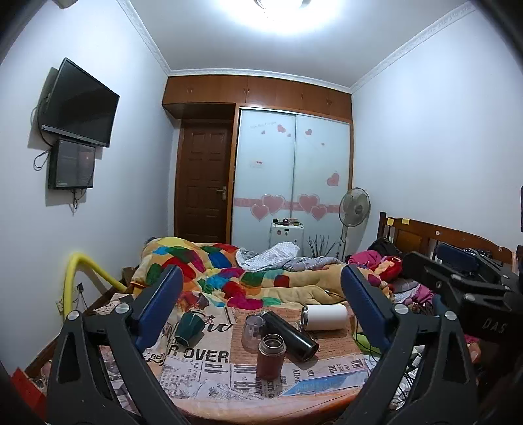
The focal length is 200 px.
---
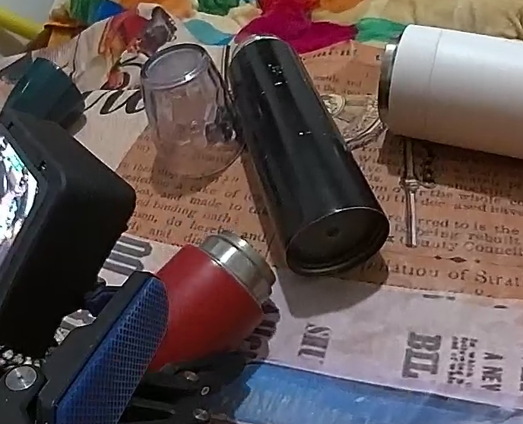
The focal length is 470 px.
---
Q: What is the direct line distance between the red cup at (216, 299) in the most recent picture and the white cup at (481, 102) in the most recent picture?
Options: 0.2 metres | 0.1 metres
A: 0.2 metres
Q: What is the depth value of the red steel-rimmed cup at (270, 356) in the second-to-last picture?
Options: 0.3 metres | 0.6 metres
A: 0.3 metres
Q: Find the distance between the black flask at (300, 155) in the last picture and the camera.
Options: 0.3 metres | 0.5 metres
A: 0.3 metres
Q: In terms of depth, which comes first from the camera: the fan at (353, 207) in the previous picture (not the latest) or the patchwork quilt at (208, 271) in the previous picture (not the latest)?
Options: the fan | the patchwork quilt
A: the patchwork quilt
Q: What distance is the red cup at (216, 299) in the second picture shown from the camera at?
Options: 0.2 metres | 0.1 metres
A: 0.2 metres
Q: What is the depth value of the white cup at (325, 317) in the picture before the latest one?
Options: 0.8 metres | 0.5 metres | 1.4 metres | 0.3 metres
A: 0.5 metres
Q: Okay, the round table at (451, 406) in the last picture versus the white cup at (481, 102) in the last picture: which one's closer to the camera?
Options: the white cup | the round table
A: the round table
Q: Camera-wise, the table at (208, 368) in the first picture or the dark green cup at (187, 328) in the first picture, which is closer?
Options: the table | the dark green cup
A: the table
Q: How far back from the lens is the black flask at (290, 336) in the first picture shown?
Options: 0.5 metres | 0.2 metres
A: 0.5 metres
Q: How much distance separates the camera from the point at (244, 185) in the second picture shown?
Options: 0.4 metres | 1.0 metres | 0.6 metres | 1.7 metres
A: 0.4 metres
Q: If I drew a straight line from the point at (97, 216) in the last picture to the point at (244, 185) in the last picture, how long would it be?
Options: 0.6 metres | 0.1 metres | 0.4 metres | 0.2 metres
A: 0.2 metres
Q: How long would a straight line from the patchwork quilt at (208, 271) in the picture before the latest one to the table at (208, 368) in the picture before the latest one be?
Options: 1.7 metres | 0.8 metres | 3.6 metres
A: 0.8 metres
